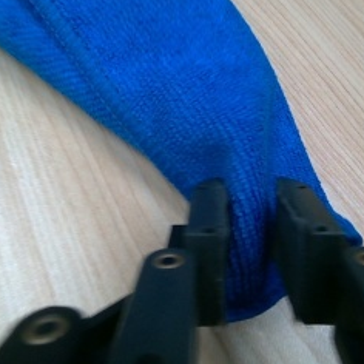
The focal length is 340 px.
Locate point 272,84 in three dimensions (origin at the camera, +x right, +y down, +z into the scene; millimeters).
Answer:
(35, -38, 127)

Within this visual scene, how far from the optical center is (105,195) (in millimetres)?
118

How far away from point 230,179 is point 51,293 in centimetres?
6.3

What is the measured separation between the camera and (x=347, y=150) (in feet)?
0.44

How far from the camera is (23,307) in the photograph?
10.2 centimetres

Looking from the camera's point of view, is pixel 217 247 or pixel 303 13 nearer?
pixel 217 247

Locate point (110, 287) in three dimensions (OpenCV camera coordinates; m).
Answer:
(-0.022, 0.032, 0.106)

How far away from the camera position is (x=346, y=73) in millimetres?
152

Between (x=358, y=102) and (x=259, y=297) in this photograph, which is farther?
(x=358, y=102)

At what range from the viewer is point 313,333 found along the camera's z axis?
0.10m

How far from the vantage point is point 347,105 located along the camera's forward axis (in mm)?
143

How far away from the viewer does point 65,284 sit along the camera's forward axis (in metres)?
0.10

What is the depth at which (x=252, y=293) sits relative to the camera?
0.278ft

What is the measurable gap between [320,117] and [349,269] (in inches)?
3.74

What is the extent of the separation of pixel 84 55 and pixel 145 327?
95mm

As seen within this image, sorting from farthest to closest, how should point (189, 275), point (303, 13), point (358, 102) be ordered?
point (303, 13) → point (358, 102) → point (189, 275)

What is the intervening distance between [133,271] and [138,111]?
0.164 feet
